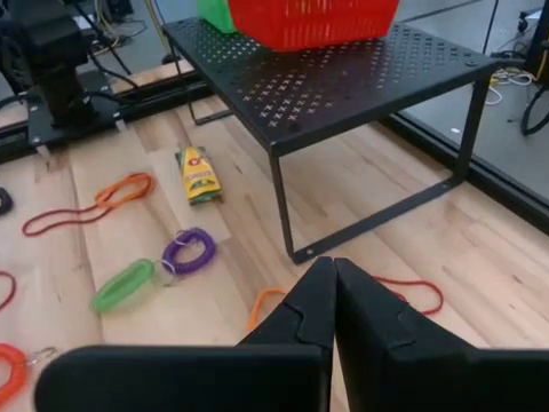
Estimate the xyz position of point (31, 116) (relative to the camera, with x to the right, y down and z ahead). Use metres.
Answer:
(-0.357, -0.132, 0.574)

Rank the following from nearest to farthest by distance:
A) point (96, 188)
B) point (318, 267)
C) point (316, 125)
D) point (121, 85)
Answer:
point (318, 267) → point (316, 125) → point (96, 188) → point (121, 85)

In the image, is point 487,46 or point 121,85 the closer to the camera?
point 121,85

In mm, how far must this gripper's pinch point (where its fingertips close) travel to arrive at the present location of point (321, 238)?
257

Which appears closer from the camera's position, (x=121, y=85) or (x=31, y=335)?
(x=31, y=335)

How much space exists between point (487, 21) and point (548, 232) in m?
3.447

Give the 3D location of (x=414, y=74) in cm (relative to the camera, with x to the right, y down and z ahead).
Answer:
(11.6, -10.8, 29.7)

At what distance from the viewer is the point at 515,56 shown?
2345 millimetres

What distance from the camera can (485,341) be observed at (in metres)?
0.266

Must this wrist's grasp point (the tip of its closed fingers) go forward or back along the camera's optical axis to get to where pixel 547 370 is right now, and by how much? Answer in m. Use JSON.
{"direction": "back", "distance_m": 0.076}

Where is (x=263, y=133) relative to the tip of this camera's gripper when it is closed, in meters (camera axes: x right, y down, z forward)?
(-0.026, -0.070, 0.154)

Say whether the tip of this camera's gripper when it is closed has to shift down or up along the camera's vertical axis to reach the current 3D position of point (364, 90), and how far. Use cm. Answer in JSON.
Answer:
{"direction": "up", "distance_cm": 11.0}

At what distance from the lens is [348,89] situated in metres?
0.293

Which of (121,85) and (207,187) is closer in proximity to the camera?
(207,187)

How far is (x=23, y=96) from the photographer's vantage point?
0.640 meters

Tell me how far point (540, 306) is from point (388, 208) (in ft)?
0.518

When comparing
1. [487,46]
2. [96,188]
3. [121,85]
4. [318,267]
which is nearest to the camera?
[318,267]

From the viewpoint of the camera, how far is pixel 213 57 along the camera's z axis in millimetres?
373

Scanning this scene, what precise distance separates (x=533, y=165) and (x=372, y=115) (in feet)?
5.825

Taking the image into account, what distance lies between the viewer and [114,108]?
0.570m

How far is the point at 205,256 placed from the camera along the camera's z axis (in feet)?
1.186

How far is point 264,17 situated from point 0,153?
42.1cm

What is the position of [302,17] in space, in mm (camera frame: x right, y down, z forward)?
(26, -167, 327)

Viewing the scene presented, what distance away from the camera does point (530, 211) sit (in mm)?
336

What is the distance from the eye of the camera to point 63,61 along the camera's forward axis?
49.7cm

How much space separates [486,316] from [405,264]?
0.252ft

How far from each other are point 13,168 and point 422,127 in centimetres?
54.3
